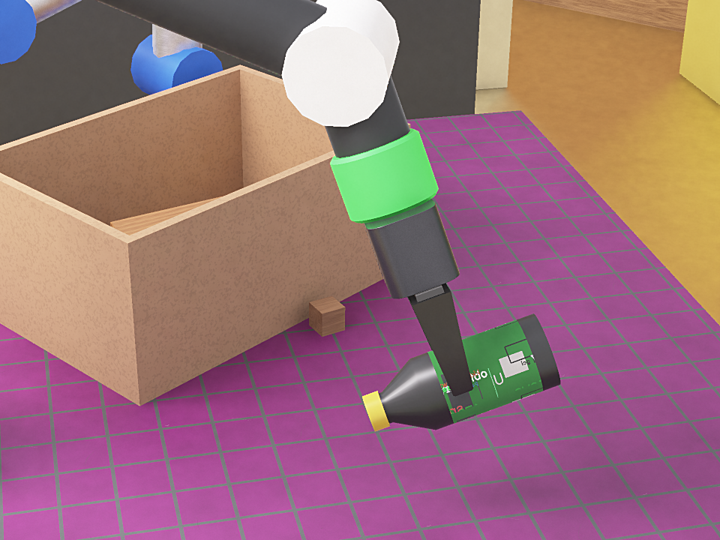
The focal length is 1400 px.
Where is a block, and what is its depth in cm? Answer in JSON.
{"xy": [327, 316], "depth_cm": 140.8}
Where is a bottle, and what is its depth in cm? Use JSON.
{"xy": [493, 372], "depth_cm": 109.2}
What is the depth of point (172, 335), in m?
1.302
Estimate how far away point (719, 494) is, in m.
1.193
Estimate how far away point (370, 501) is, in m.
1.179
